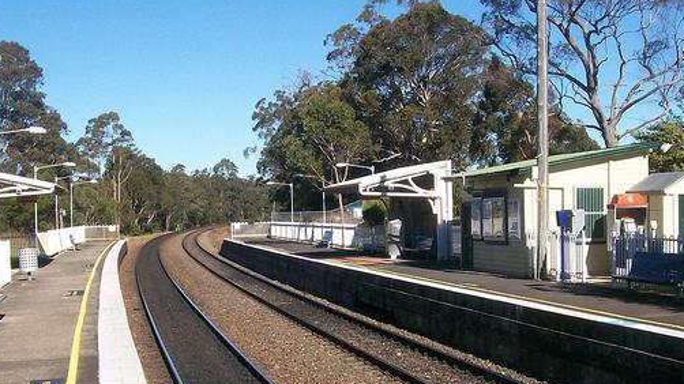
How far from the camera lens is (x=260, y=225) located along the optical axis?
71.5m

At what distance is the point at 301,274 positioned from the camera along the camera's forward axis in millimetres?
26502

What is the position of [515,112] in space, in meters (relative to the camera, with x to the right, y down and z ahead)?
(10.74, -4.93, 50.38)

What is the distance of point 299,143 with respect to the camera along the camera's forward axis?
6240 centimetres

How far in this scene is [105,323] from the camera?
15.5 meters

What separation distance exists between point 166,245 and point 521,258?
42076 mm

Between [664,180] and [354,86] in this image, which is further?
[354,86]

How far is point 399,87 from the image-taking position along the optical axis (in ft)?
202

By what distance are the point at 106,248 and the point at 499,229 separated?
112 feet

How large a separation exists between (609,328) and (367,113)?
175 ft

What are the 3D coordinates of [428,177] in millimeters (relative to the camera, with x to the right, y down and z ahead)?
(3251, -536, 30452)

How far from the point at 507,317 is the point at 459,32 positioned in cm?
4792

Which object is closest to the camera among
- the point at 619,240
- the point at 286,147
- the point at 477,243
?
the point at 619,240

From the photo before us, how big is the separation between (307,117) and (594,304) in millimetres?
45574

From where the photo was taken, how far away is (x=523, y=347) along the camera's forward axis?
38.1 ft

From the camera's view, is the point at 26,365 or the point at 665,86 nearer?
the point at 26,365

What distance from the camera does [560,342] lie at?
419 inches

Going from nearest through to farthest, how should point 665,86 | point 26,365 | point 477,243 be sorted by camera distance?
1. point 26,365
2. point 477,243
3. point 665,86

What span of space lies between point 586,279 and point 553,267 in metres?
1.05

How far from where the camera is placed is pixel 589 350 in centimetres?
1004

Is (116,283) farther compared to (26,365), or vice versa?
(116,283)

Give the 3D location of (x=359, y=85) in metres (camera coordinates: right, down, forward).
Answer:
(1.32, -8.35, 63.23)

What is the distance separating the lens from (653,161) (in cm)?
4124
